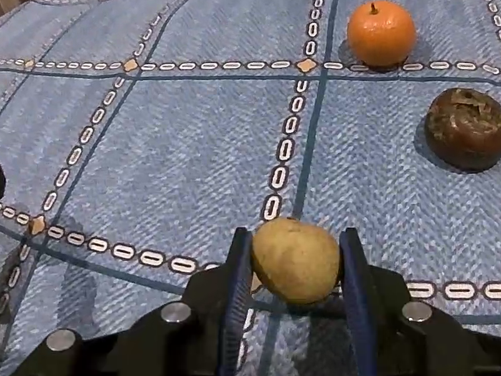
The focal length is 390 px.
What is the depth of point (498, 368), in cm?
6.1
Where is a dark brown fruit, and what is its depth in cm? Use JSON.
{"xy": [469, 129], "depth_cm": 15.3}
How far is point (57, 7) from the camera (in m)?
0.369
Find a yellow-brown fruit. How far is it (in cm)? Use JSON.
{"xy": [295, 263], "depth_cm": 10.7}
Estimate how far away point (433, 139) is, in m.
0.164
